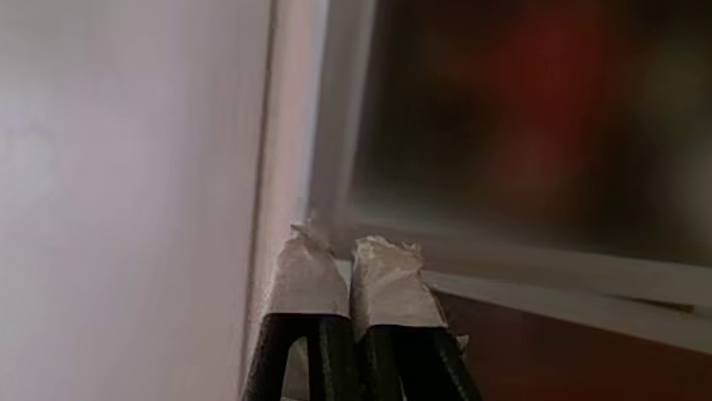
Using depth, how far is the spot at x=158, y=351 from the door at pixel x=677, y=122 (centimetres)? 81.0
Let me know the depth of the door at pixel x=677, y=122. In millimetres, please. 784
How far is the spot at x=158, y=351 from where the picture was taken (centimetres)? 126.5
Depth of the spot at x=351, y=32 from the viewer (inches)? 31.9
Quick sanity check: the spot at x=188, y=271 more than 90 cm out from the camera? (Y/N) Y
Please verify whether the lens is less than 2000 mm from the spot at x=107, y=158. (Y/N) Y
